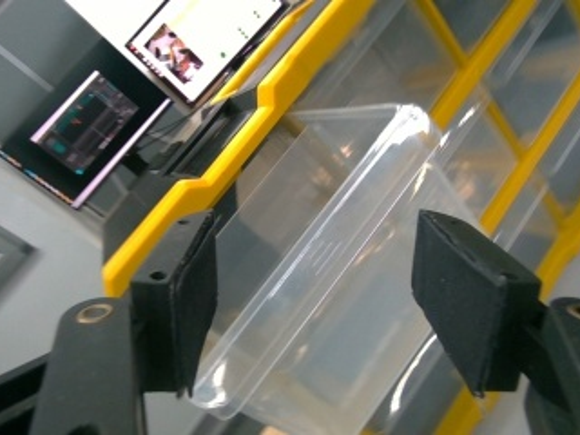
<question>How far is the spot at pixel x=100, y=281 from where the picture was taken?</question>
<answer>approximately 49.1in</answer>
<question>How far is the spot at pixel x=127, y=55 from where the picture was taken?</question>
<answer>approximately 62.7in</answer>
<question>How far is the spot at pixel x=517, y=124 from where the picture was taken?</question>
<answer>approximately 12.1in</answer>
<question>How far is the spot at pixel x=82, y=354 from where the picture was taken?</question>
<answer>approximately 2.1in</answer>
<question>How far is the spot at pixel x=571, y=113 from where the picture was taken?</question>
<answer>approximately 13.0in</answer>
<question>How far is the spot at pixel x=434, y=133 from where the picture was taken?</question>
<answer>approximately 5.1in</answer>
